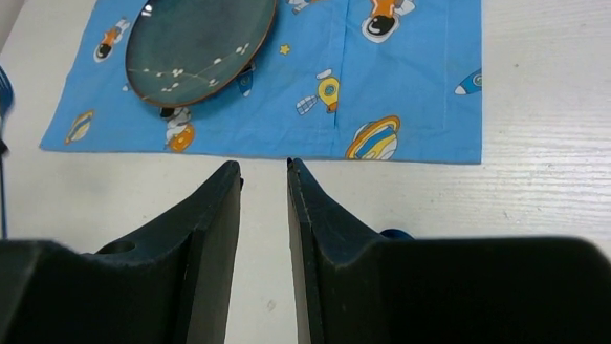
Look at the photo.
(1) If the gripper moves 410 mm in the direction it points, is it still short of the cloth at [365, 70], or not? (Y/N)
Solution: N
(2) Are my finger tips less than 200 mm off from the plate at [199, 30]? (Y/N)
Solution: N
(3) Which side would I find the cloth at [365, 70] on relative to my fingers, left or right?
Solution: right
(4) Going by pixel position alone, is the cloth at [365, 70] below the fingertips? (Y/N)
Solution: N
